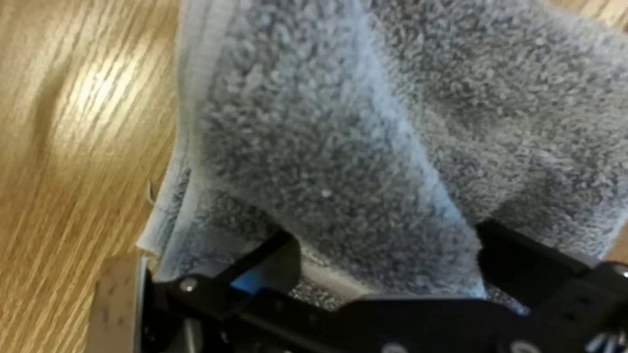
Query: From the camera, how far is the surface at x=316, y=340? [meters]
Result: approx. 0.079 m
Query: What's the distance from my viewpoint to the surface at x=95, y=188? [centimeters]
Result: approx. 14.5 cm
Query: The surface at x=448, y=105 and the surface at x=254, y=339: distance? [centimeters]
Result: approx. 11.0 cm
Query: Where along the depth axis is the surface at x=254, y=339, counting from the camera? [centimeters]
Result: approx. 9.3 cm
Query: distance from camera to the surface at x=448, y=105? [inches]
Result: approx. 5.6 in
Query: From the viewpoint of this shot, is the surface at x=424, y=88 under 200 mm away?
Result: yes
